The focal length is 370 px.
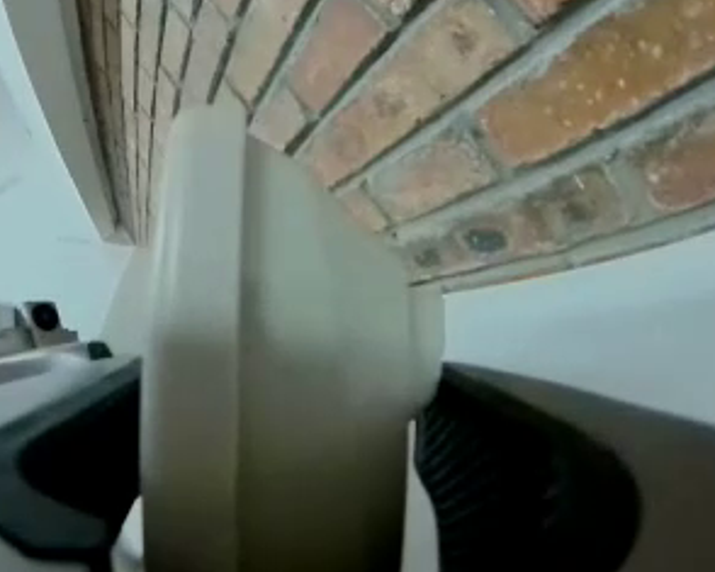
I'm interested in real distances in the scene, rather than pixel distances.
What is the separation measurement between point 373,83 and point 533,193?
0.124 metres

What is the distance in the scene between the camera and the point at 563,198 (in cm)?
20.3

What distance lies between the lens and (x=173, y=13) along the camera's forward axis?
28.9 centimetres

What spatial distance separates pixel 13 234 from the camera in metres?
1.559

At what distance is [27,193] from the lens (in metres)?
1.603

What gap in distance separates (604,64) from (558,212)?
0.091 meters

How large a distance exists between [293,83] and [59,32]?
569 mm

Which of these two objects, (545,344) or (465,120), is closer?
(465,120)

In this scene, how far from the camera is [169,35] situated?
1.054 feet

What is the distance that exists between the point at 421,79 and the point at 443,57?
21mm

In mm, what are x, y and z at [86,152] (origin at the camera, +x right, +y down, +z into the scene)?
(-809, -366, 862)

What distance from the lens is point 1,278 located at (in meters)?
1.516

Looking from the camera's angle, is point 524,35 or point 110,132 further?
point 110,132

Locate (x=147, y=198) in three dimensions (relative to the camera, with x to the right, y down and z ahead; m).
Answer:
(-0.591, -0.227, 0.909)

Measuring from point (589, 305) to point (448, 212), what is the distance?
0.110m

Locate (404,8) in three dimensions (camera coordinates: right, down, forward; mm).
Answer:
(34, -152, 171)

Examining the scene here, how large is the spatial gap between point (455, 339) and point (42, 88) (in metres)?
0.849

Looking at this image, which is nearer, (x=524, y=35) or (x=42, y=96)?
(x=524, y=35)

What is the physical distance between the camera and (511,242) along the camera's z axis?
24.9 centimetres

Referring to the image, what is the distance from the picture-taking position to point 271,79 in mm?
278

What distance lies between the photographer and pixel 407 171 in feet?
0.860

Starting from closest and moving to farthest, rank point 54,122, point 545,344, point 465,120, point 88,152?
point 465,120 → point 545,344 → point 54,122 → point 88,152

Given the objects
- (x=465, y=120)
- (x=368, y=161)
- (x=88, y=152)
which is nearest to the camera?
(x=465, y=120)
